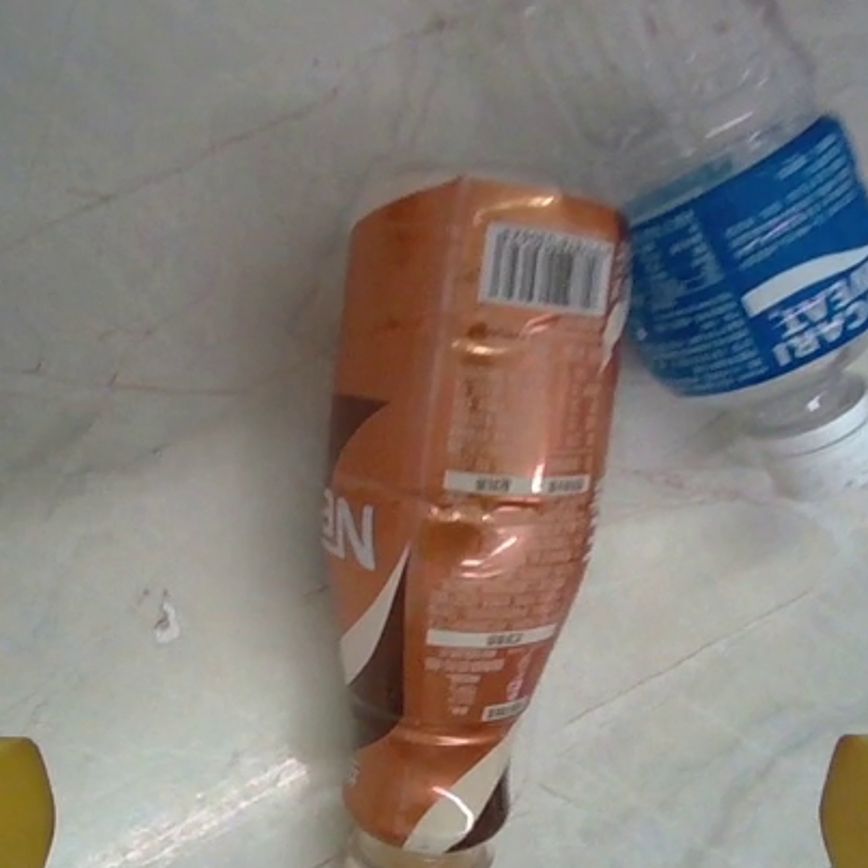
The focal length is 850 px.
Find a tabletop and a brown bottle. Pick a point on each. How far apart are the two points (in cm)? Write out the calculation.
Tabletop: at (14, 268), depth ≈ 17.1 cm
Brown bottle: at (474, 569), depth ≈ 15.8 cm
Difference in the image plane ≈ 11.1 cm
Depth difference = 17.1 - 15.8 = 1.3 cm
Straight-line distance = sqrt(difference in the image plane^2 + depth difference^2) = sqrt(11.1^2 + 1.3^2) = 11.2 cm
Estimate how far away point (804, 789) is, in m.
0.271
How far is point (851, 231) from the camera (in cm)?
18.5
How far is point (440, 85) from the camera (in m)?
0.213
